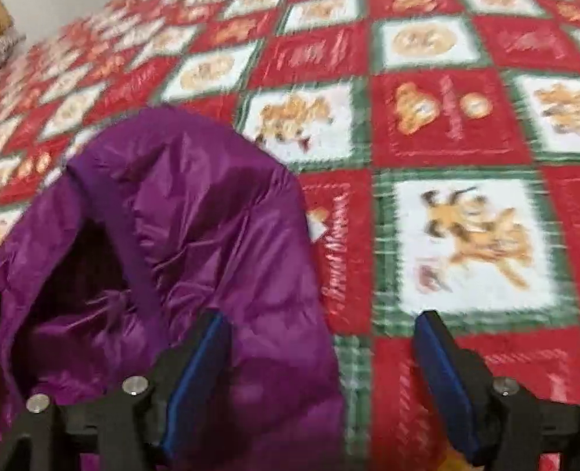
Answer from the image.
**camera to pixel <488, 305> distance pls**
11.8 cm

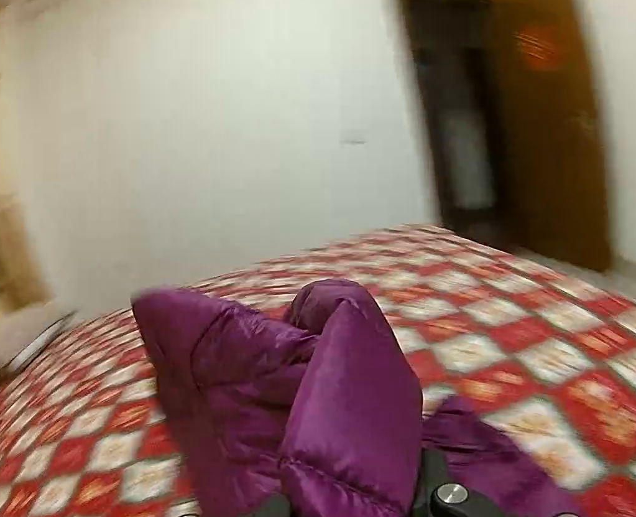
**camera to pixel <79, 412> distance pls**
61.3 cm

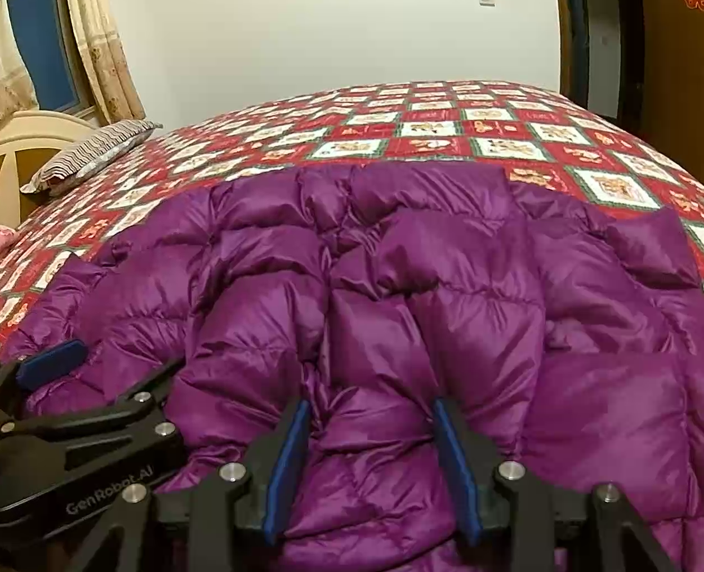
**camera to pixel <122, 400> distance pls**
11.0 cm

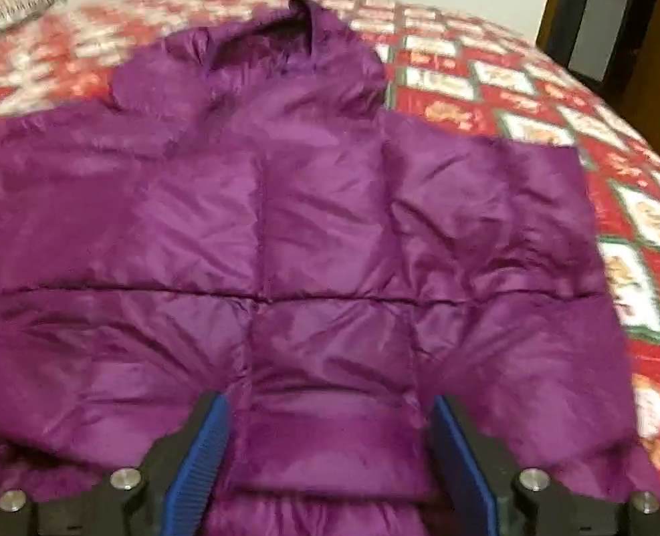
**camera to pixel <616, 243> distance pls**
21.6 cm

